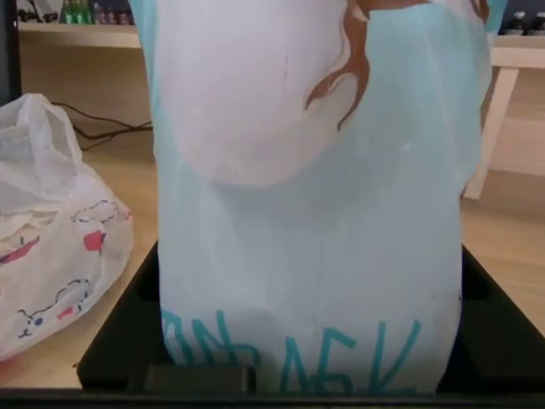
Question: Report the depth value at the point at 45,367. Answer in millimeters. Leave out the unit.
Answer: 266

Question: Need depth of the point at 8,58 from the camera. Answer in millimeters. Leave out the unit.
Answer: 443

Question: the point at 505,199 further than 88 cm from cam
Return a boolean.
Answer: False

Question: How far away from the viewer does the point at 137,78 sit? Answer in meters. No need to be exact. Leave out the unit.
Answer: 0.66

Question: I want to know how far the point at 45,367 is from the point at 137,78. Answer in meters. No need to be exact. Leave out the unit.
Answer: 0.52

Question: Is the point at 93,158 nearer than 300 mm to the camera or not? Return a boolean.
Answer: False

